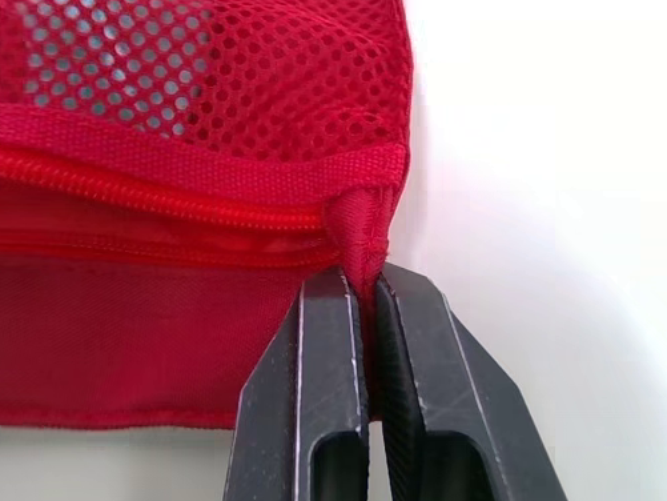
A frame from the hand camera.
Q: How much distance separates the camera from point <149, 107>?
(1) 6 cm (2) 11 cm (3) 2 cm (4) 4 cm
A: 2
Q: Distance, point <149, 107> to point <3, 115>? No need to be exact.
A: 3 cm.
Q: how far apart point <416, 315> and point <314, 83>
(1) 13 cm (2) 6 cm
A: 2
Q: Work out whether point <470, 341> or point <3, 115> is the more distant one.
(1) point <470, 341> (2) point <3, 115>
A: 2
Q: Can you tell me whether point <95, 267> or point <416, 315> is closer to the camera?
(1) point <416, 315> (2) point <95, 267>
A: 1
Q: camera to point <314, 83> distance pls
(1) 11 cm (2) 16 cm
A: 1
Q: What is the distance between the camera and point <156, 191>?
(1) 14 cm (2) 9 cm
A: 2
Q: Could you work out the distance between point <156, 191> and point <95, 267>?
(1) 1 cm (2) 4 cm (3) 2 cm (4) 8 cm
A: 3
